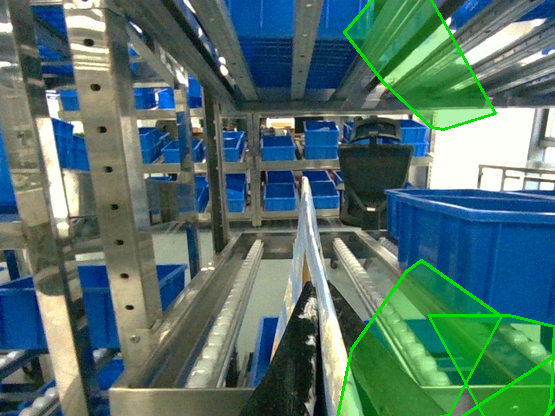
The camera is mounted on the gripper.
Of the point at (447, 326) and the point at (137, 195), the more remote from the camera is the point at (447, 326).
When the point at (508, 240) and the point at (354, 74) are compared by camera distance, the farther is the point at (354, 74).
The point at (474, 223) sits 514 mm from the camera.
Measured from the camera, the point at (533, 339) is 521 mm away.
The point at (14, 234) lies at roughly 442 mm from the camera.
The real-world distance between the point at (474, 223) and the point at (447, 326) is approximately 181 mm.
